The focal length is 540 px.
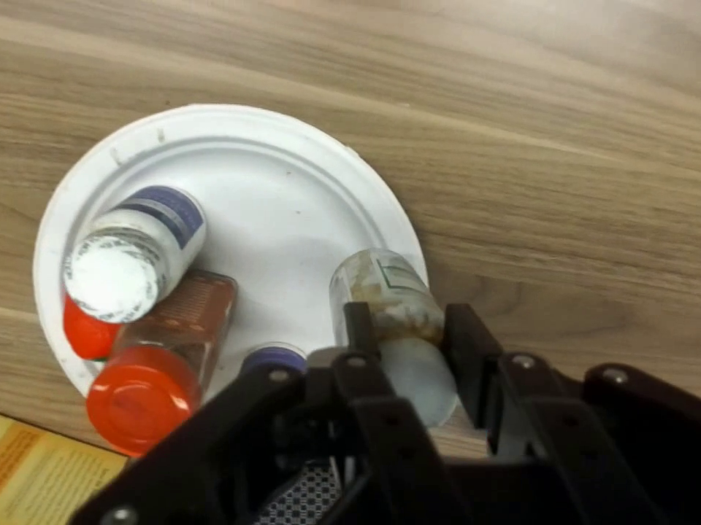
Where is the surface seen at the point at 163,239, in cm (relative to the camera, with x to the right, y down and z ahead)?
(-8.2, -1.0, 23.0)

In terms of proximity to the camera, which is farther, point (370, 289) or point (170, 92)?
point (170, 92)

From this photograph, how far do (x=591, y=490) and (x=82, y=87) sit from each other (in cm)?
28.3

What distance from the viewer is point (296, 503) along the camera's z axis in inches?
12.14

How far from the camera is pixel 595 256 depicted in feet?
1.008

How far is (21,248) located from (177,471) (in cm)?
26.6

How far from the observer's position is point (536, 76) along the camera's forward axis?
0.274 meters

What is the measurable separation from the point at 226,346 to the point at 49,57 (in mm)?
183

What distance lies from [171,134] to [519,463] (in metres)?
0.222

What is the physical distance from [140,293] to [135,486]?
0.145 metres

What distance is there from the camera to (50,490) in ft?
0.994

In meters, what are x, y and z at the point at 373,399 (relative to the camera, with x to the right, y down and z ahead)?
(0.004, 0.027, 0.106)

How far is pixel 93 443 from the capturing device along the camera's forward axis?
34.6cm

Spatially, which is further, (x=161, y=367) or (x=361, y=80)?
(x=361, y=80)

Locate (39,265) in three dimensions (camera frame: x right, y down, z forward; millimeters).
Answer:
(-169, 1, 281)

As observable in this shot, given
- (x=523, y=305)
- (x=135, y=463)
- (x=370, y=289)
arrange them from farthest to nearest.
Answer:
1. (x=523, y=305)
2. (x=370, y=289)
3. (x=135, y=463)

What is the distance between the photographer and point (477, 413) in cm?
14.5

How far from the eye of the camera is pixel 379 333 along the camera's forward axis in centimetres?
16.8

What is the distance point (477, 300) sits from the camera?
0.315m

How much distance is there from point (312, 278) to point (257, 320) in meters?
0.043

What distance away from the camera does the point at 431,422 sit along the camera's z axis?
15.9 centimetres

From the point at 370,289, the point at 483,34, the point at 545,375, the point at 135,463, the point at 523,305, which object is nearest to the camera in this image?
the point at 135,463

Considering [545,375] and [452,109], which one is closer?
[545,375]
